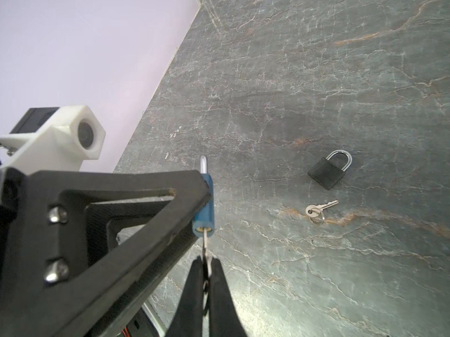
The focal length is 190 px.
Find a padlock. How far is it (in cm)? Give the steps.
Pixel: (325, 172)
Edges: (317, 182), (347, 151)
Apparent size = √((347 - 317)² + (182 - 151)²) = 43 px
Actual size ≈ 5.3 cm
Distance = focal length × actual size / apparent size = 190 × 5.3 / 43 = 23.4 cm
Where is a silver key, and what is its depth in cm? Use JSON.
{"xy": [312, 213], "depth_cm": 24.8}
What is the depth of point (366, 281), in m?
0.20
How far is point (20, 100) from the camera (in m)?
0.39
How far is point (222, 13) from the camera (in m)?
0.50
